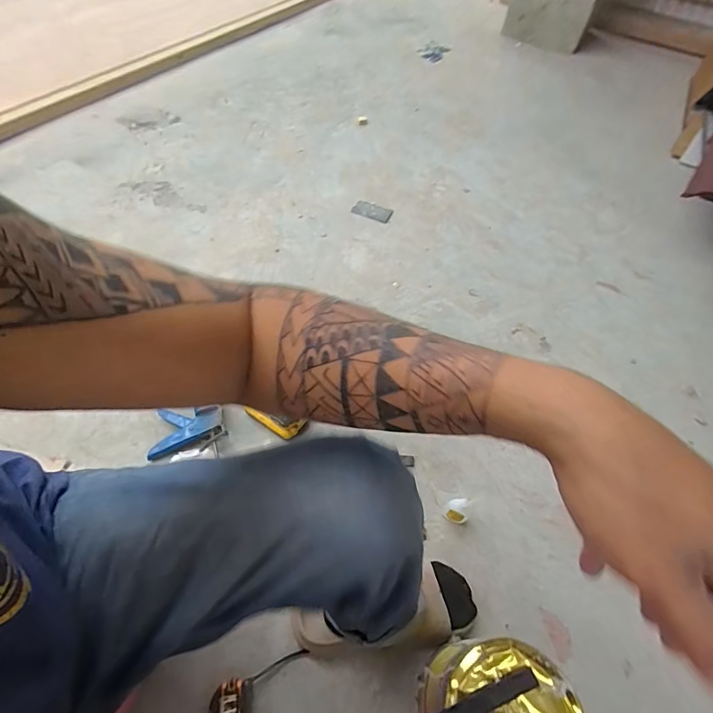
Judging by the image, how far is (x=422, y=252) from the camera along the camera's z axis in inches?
48.61

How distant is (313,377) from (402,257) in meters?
0.994

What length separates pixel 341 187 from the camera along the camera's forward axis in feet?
4.442

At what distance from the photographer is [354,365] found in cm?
25.8

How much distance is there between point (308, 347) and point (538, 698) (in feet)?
1.707

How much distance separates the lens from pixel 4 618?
0.219m

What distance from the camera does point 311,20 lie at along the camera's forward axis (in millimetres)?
2278

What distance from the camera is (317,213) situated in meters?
1.326

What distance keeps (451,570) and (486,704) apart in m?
0.239

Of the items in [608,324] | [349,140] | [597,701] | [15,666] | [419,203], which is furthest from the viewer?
[349,140]

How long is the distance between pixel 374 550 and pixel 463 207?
1279mm

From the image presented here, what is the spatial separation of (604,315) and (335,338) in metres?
1.113

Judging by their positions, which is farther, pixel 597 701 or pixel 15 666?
pixel 597 701

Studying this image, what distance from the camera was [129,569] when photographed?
32.2 centimetres

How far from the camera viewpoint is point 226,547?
311 mm

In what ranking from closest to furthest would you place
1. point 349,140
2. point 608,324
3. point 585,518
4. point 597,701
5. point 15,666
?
point 585,518
point 15,666
point 597,701
point 608,324
point 349,140

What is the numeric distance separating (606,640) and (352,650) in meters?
0.426

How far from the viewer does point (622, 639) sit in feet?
2.311

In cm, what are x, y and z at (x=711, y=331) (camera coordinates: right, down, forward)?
(93.4, -6.6, 110.6)

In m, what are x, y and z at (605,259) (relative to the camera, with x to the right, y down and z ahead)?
(0.749, -0.293, 1.264)

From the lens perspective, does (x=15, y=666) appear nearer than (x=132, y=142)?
Yes

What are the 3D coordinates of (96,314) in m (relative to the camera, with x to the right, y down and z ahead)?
(-0.120, -0.019, 0.194)

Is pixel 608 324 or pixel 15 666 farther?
pixel 608 324
